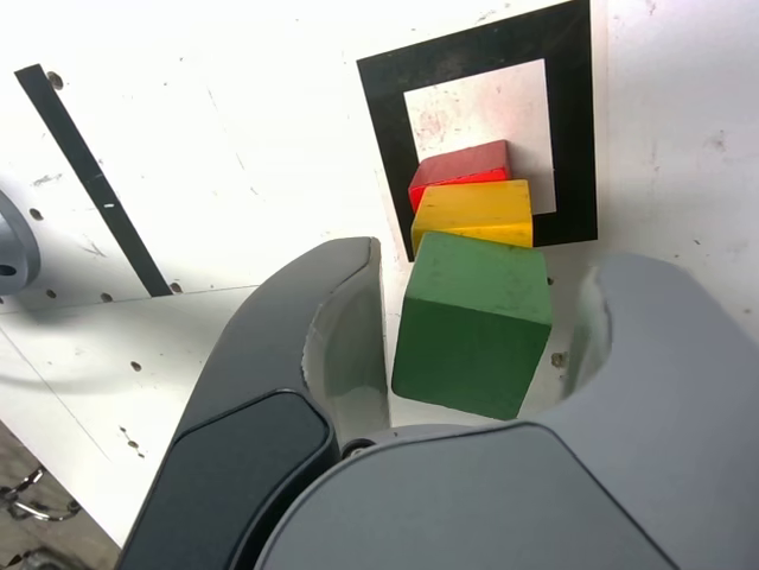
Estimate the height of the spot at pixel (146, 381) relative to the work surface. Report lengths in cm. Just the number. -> 0.0
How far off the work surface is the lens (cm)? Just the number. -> 22.2
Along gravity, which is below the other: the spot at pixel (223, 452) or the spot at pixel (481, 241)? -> spot at pixel (481, 241)
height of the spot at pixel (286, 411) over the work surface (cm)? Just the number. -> 17.8
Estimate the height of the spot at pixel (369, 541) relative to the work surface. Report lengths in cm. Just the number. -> 19.6
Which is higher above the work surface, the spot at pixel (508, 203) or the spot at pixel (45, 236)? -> spot at pixel (508, 203)
